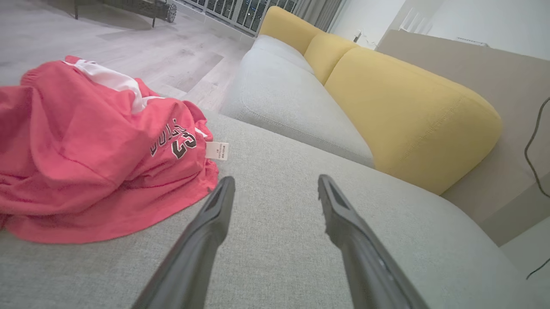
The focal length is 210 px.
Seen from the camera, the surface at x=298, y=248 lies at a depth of 25.1 centimeters.
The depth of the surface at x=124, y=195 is 20.0 centimeters.
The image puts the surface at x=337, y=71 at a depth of 147.8 centimeters.
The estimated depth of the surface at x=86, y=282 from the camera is 15.5 centimeters.
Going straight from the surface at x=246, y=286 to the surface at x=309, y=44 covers 278.7 centimeters.
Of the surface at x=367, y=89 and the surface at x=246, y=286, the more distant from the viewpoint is the surface at x=367, y=89.
